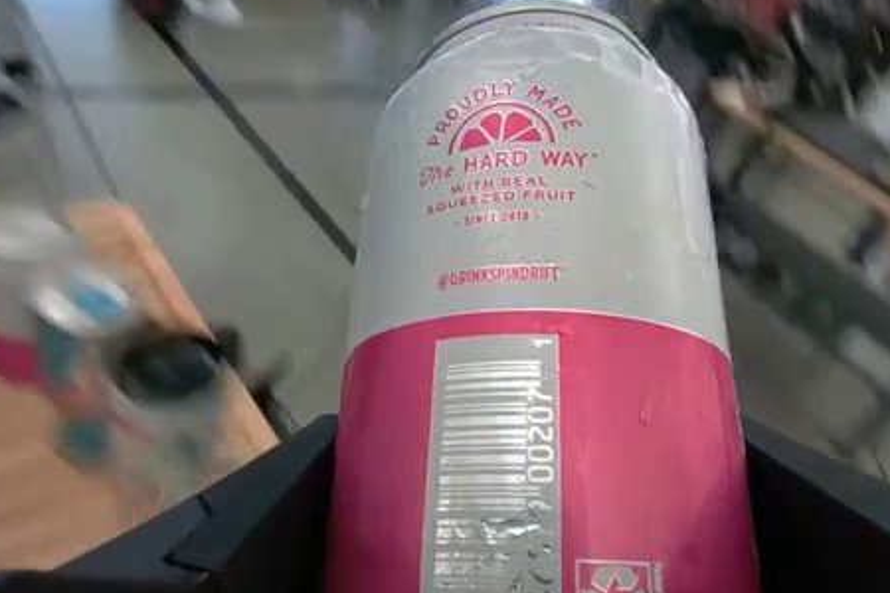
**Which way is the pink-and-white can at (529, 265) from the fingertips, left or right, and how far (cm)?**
0.3 cm to the left

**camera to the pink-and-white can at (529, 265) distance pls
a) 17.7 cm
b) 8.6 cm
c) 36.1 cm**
b

